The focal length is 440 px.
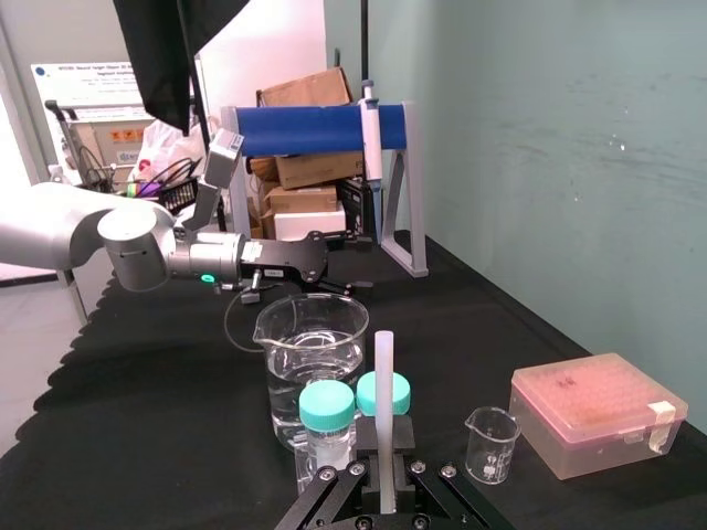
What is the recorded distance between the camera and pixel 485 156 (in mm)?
1155

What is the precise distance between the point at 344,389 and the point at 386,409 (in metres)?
0.115

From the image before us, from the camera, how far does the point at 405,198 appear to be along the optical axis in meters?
1.736

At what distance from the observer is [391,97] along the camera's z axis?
1.714 m

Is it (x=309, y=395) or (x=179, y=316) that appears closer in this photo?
(x=309, y=395)

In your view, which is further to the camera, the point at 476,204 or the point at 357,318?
the point at 476,204

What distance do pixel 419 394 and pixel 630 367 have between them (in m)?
0.203

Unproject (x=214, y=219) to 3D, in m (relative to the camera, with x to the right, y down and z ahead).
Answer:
(-0.435, -0.161, 1.322)

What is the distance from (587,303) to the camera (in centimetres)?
88.5

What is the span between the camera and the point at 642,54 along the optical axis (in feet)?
2.278

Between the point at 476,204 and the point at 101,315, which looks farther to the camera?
the point at 476,204

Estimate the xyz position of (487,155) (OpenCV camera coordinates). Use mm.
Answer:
(342, -308, 1143)

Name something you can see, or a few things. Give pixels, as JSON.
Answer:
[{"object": "rod", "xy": [386, 381]}]

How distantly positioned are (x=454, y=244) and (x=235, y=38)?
1.884m

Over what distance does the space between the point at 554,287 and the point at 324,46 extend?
7.210 feet

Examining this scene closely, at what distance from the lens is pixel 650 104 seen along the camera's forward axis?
0.694 metres

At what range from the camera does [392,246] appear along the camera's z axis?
825 mm

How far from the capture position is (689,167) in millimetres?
649
